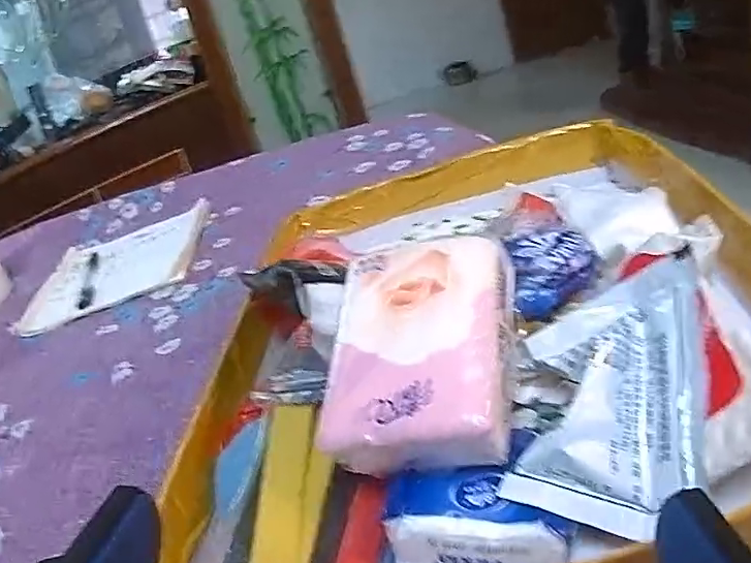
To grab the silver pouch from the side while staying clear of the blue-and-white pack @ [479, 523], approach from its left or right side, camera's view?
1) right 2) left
1) right
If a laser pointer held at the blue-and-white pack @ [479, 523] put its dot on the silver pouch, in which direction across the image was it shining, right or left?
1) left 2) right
2) right
